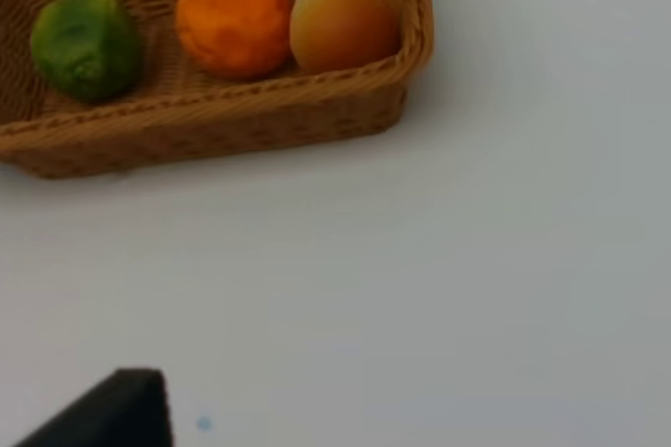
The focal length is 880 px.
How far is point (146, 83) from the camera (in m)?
0.599
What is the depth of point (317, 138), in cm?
55.0
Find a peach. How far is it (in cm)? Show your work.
Pixel: (342, 24)
Edges: (290, 29), (401, 13)
Size in pixels = √((401 - 290)² + (29 - 13)²) = 112 px
True size ≈ 7.2 cm
Depth = focal length × true size / size in pixels = 880 × 7.2 / 112 = 56.6 cm
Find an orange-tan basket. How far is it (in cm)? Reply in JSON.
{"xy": [206, 122], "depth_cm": 49.9}
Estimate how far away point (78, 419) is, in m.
0.101
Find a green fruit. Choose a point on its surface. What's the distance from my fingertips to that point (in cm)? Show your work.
Where the fingertips would meet: at (489, 407), depth ≈ 12.0 cm
Green fruit: at (84, 41), depth ≈ 54.5 cm
Ahead = object depth - fingertip depth = 54.5 - 12.0 = 42.5 cm
Right of the fingertips ≈ -23.0 cm
Down from the fingertips ≈ -11.5 cm
Distance = √(ahead² + right² + down²) = √(42.5² + (-23.0)² + (-11.5)²) = 49.7 cm
